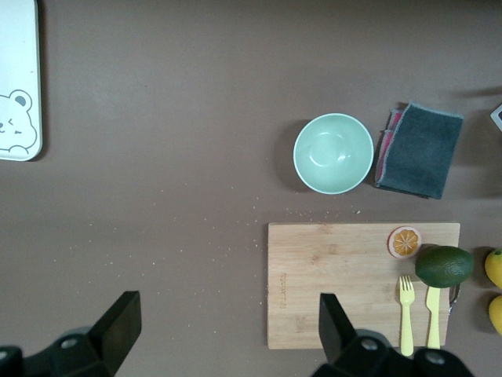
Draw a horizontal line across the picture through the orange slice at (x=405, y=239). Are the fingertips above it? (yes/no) no
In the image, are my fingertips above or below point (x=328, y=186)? below
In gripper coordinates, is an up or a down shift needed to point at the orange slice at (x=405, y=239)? down
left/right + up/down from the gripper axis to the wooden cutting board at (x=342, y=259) right by 16.8 cm / down by 10.1 cm
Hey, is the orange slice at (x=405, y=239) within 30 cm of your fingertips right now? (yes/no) no
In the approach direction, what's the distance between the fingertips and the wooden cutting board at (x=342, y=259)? approx. 34.6 cm
